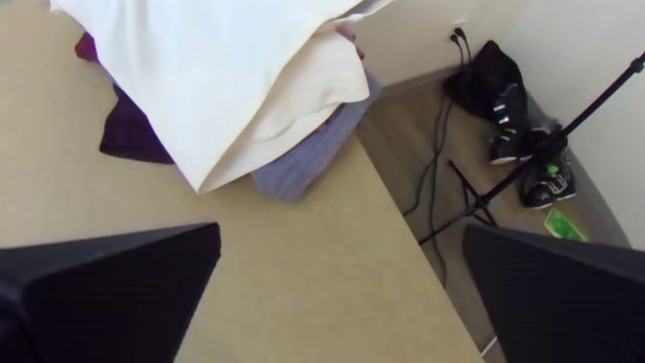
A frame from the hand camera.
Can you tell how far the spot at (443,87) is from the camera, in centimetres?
165.7

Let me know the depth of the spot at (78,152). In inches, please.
13.6

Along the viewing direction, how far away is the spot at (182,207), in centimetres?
34.8

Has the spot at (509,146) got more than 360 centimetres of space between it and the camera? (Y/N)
N

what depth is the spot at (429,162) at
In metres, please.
1.491

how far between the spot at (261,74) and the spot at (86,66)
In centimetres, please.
26.7

